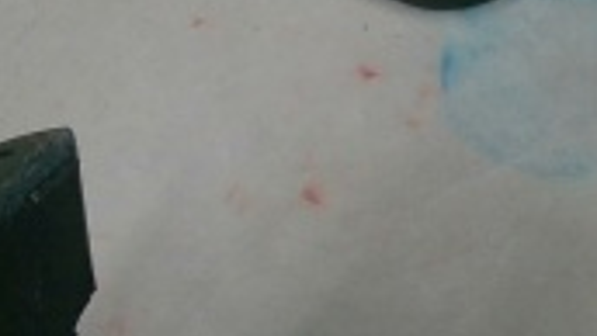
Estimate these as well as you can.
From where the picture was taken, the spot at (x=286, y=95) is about 15.2 centimetres away.
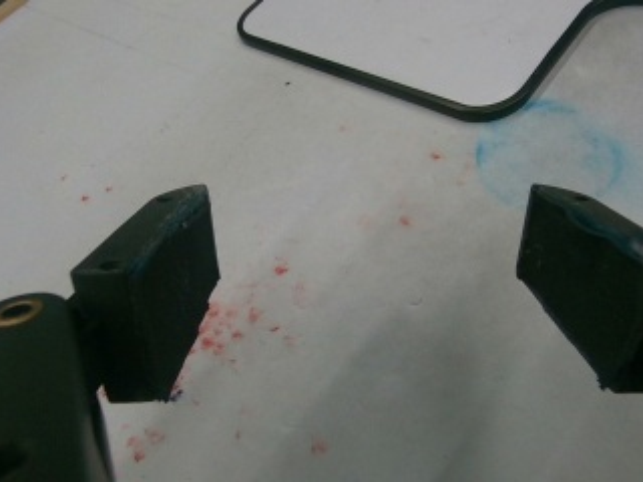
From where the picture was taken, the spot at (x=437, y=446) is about 11.0 centimetres away.
